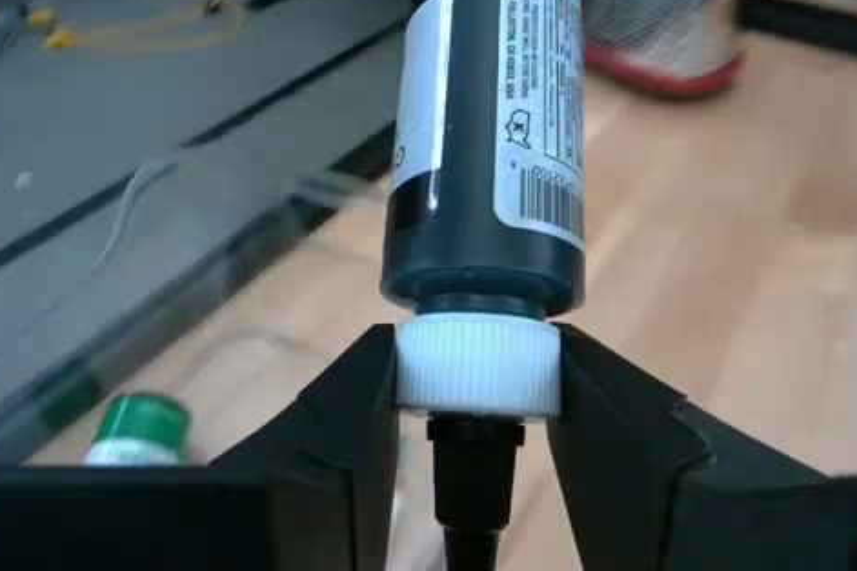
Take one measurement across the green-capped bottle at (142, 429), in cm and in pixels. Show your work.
Real span: about 3.7 cm
Opposite edges: (97, 429), (188, 429)
Apparent span = 188 - 97 = 91 px
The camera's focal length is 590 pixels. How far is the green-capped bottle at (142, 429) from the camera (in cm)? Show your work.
Distance = focal length * real span / apparent span = 590 * 3.7 / 91 = 24.0 cm
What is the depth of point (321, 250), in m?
0.364
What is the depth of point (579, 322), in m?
0.328
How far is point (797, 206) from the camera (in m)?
0.407
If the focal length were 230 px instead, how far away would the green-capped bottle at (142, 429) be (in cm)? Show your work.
Distance = focal length * real span / apparent span = 230 * 3.7 / 91 = 9.4 cm
